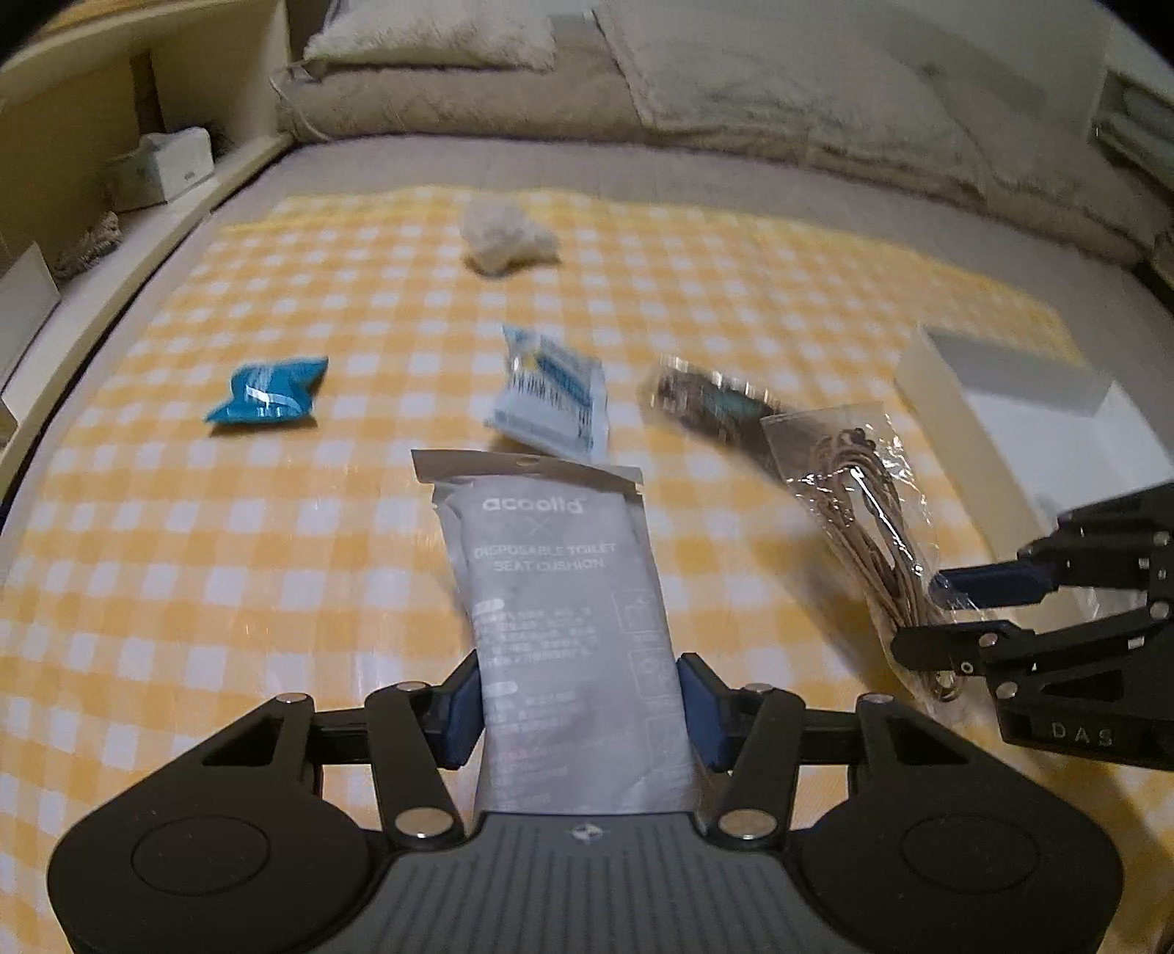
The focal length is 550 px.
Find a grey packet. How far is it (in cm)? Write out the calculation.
Pixel: (548, 548)
Endpoints: (476, 644), (663, 610)
Span in pixels = √((663 − 476)² + (644 − 610)²) = 190 px
Actual span ≈ 5.0 cm
Distance = focal length × actual span ÷ span in pixels = 550 × 5.0 ÷ 190 = 14.5 cm
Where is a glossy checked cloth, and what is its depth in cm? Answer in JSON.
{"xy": [189, 574], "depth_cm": 19.9}
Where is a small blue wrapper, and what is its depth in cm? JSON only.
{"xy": [266, 392], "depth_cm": 25.0}
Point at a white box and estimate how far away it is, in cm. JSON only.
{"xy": [1033, 439], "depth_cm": 33.1}
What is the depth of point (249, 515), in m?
0.222
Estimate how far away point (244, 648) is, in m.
0.186
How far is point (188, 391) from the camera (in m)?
0.265
